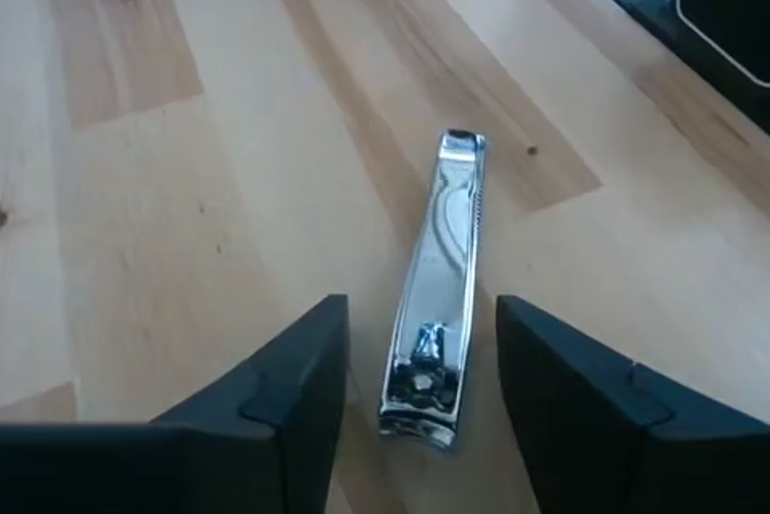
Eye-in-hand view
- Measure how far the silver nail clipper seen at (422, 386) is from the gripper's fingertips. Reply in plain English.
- Distance is 18 millimeters.
